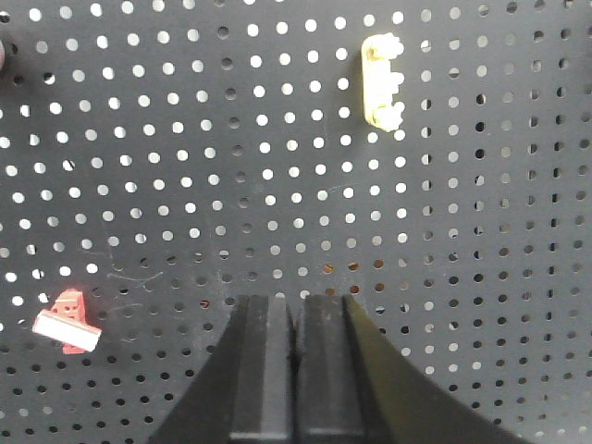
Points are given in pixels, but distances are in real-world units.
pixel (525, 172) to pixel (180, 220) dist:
20.9 centimeters.
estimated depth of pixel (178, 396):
30.6 centimeters.
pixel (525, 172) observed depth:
27.7 centimeters.
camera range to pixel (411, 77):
25.9 centimeters.
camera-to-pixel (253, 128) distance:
26.2 centimeters.
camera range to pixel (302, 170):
27.0 centimeters.
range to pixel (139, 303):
28.7 centimeters.
